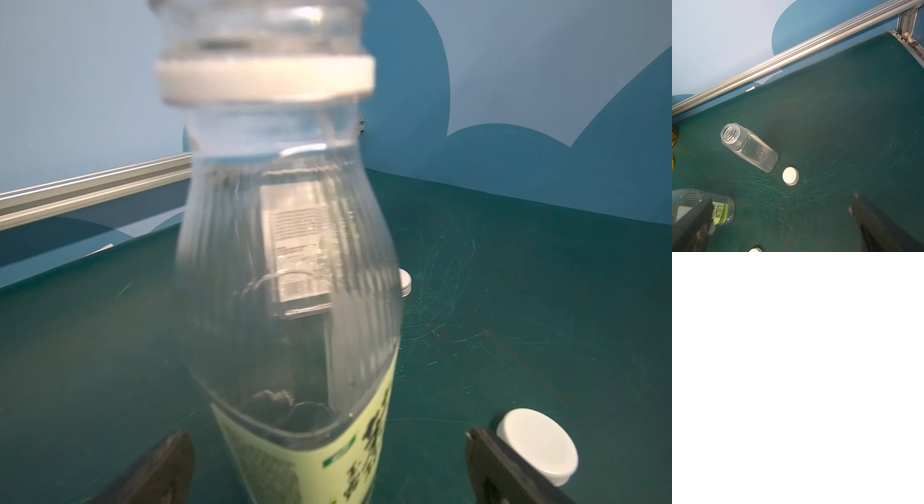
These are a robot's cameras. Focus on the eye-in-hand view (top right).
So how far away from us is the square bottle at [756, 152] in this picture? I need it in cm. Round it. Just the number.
34
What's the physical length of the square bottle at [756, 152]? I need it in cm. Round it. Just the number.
16
